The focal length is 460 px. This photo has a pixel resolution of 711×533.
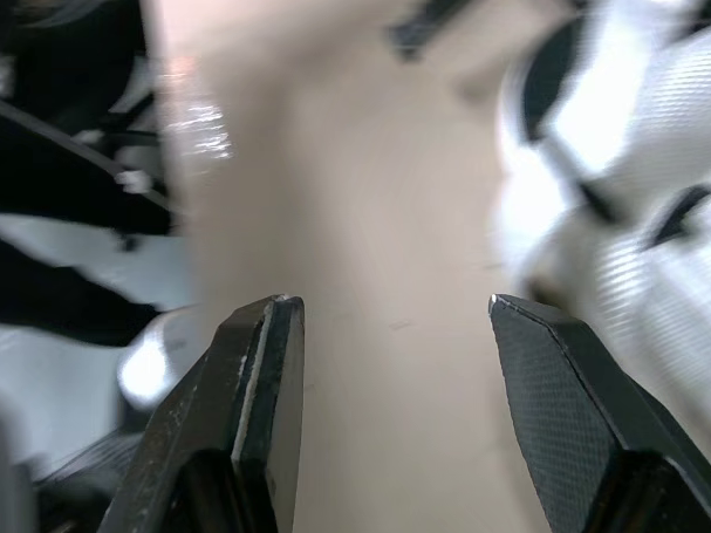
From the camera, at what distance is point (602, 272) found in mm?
126

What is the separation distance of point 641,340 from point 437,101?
11.4 cm

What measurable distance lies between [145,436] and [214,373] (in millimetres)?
12

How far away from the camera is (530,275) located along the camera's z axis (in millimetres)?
135

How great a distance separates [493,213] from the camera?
0.491 feet

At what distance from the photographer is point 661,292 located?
0.390 feet

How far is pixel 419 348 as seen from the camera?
0.462 ft

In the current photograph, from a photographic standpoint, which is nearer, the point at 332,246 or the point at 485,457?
the point at 485,457

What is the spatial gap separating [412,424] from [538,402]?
0.175 feet

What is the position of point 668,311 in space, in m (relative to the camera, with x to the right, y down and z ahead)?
(0.079, 0.011, 0.117)

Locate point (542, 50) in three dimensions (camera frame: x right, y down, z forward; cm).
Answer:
(6.4, -7.3, 15.6)

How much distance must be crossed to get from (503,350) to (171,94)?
0.240m

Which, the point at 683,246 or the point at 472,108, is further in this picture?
the point at 472,108

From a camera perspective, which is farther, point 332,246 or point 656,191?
point 332,246

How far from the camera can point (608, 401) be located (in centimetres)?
6.3

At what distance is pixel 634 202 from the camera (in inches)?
4.94

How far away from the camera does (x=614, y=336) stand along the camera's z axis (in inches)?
4.70
